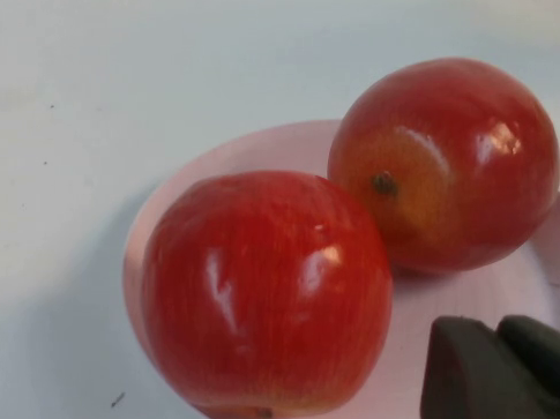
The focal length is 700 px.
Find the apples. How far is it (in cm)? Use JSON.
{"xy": [267, 287], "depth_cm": 19.1}
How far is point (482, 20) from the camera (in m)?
0.45
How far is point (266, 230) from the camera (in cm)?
19.4
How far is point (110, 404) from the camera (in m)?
0.25
